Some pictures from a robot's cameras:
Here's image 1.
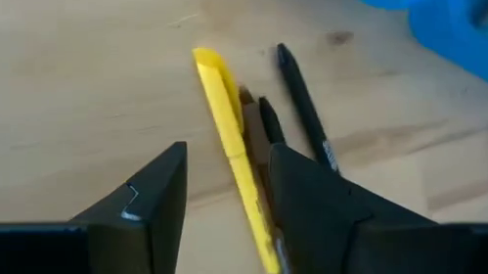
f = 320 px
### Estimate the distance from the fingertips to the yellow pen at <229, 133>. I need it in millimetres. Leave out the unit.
71

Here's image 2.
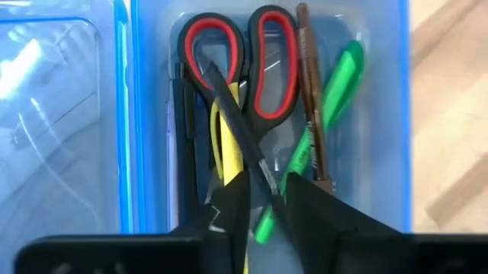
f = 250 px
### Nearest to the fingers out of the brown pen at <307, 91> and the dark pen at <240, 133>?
dark pen

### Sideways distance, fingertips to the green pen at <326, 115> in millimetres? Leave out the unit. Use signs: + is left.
-40

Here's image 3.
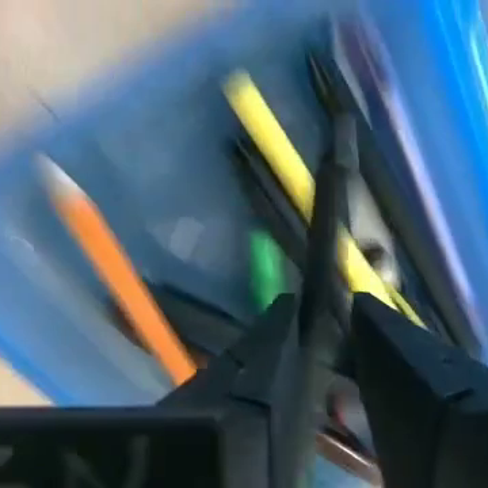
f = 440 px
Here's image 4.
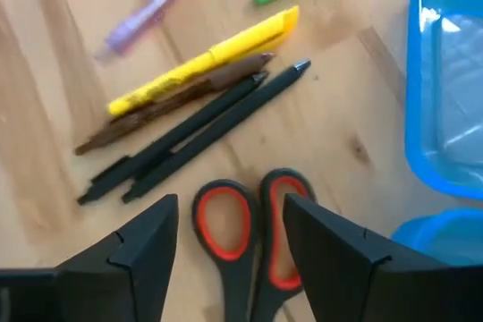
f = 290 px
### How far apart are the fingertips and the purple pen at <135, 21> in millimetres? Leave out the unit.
158

